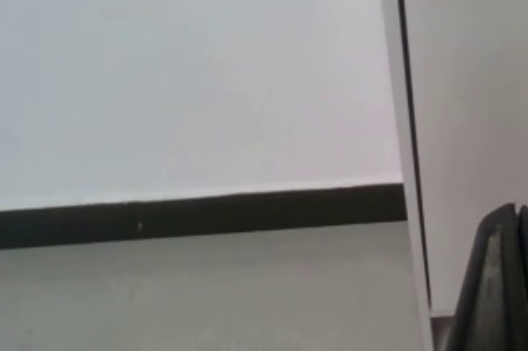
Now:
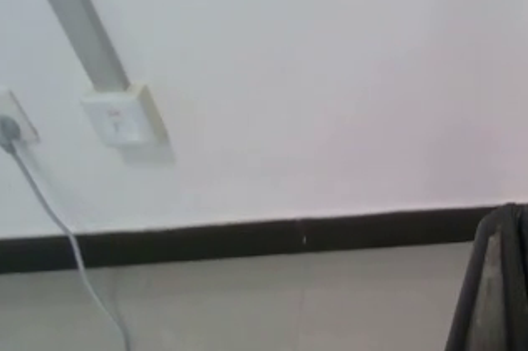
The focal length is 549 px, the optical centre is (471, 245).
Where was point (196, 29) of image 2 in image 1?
out of view
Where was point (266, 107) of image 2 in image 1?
[41, 79]
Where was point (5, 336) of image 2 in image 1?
out of view
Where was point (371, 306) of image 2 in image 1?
[202, 303]
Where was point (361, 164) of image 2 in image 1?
[177, 143]
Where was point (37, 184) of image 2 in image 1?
out of view
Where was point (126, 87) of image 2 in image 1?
out of view
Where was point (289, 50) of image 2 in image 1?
[46, 11]
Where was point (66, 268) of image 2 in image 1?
out of view
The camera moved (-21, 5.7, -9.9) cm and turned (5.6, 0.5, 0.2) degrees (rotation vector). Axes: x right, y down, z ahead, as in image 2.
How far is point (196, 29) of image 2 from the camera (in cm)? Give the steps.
Match in image 1: out of view, so can't triangulate
Depth ≈ 62.6 cm
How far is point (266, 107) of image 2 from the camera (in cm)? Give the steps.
Match in image 1: (41, 79)
Lens distortion: small
Corrected for the turn = (41, 79) rotated by (-5.6, -0.5, -0.2) degrees = (43, 137)
Shift in x = 43 - 266 = -223 px
Pixels from centre = 43 - 471 = -428 px
Depth = (focal length · move right - pixels from centre · move ahead) / shift = (549 · (-21) - (-428) · (-9.9)) / (-223) = (-11529 - 4237.2) / (-223) = -15766.2 / (-223) = 70.7 cm
